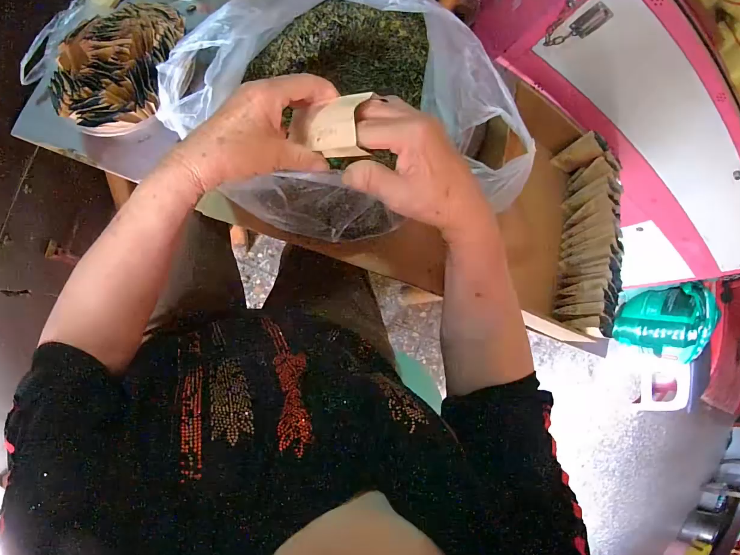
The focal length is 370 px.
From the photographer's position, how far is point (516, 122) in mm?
336

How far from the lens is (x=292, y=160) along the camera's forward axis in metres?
0.272

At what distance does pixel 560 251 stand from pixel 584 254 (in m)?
0.052

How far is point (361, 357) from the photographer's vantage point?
41.6 cm

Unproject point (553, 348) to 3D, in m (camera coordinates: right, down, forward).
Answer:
(0.714, 0.281, 1.278)

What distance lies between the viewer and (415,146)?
0.780 ft

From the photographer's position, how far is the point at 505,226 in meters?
0.514

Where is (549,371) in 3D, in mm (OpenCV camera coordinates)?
(717, 374, 1298)

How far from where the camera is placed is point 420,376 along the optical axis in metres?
0.591

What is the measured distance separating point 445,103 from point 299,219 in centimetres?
20.8

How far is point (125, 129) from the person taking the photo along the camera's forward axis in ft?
0.964

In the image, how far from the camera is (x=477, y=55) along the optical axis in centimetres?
32.2

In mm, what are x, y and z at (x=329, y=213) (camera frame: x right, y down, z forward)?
(-42, -66, 375)

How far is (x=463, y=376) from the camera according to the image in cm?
33.3
